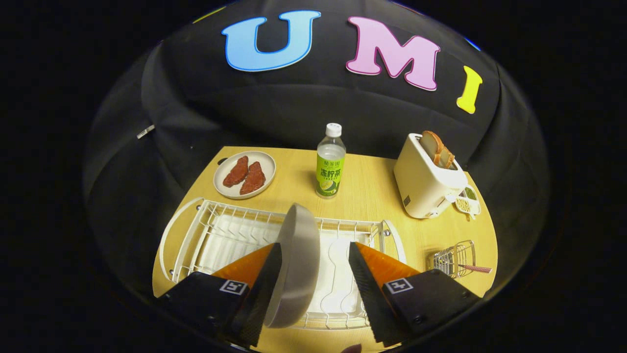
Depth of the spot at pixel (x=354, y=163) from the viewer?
50.1 centimetres
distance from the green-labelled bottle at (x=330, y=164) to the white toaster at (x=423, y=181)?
21.7 centimetres
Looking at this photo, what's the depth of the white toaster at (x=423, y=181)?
30.4 centimetres
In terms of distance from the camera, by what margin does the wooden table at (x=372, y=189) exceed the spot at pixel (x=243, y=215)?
8.2 centimetres
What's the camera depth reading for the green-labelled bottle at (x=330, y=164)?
31.8 centimetres
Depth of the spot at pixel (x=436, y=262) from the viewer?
24.0 centimetres
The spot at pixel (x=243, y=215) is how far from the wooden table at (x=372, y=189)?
34.7 centimetres
